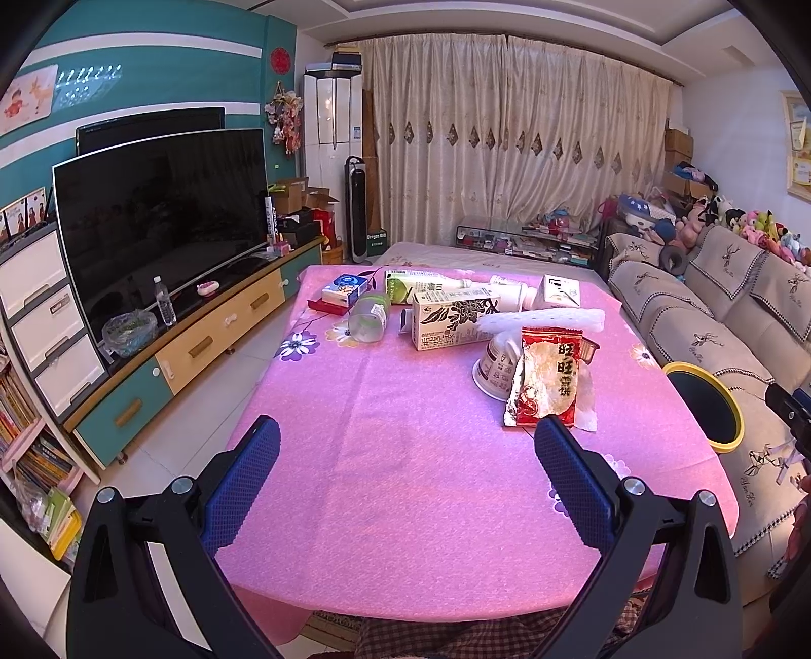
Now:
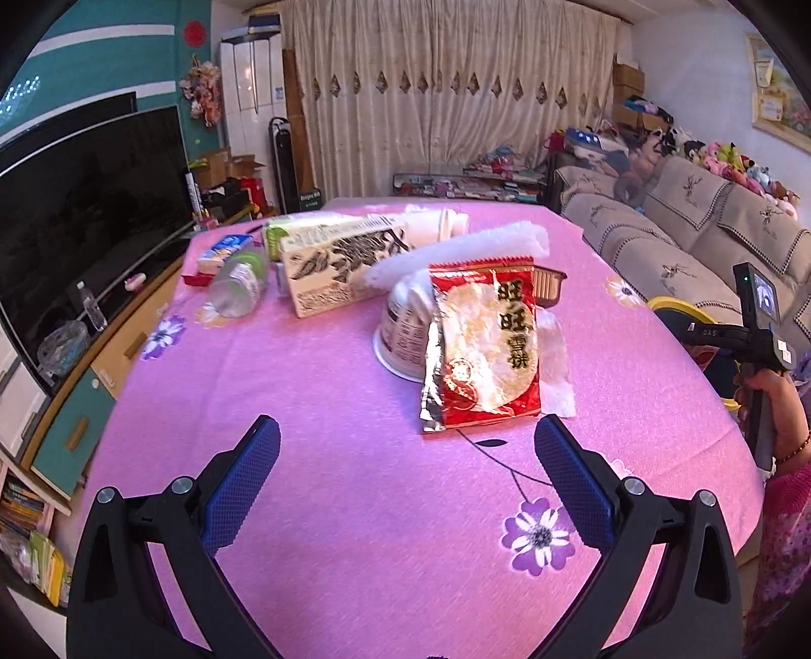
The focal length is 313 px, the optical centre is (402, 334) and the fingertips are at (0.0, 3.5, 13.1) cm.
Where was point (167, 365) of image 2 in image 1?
[307, 368]
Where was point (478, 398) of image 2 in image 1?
[538, 409]
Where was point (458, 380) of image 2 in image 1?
[528, 397]
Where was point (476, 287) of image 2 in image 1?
[547, 344]
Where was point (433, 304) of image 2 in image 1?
[520, 351]
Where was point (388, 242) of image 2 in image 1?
[486, 307]
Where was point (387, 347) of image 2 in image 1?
[484, 377]
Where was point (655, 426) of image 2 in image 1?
[649, 446]
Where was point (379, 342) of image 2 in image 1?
[477, 374]
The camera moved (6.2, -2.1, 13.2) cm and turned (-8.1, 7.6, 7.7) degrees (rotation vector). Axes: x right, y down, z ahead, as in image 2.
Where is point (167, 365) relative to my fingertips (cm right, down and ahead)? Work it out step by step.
Same point in image 1: (307, 368)
Lens distortion: too large to triangulate
Depth by eye ≈ 24.0 cm
Right of the camera ≈ -22.9 cm
Down from the camera ≈ 3.1 cm
Offset = (right, down, depth) − fingertips = (-22.9, 3.1, 24.0) − (0.0, 3.5, 13.1) = (-22.9, -0.4, 10.9) cm
Between the fingers? no
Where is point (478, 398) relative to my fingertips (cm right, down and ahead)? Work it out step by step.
Same point in image 1: (538, 409)
Lens distortion: too large to triangulate
Depth by eye ≈ 19.1 cm
Right of the camera ≈ 4.8 cm
Down from the camera ≈ 4.0 cm
Offset = (right, down, depth) − fingertips = (4.8, 4.0, 19.1) − (0.0, 3.5, 13.1) = (4.8, 0.5, 6.0) cm
Between the fingers? no
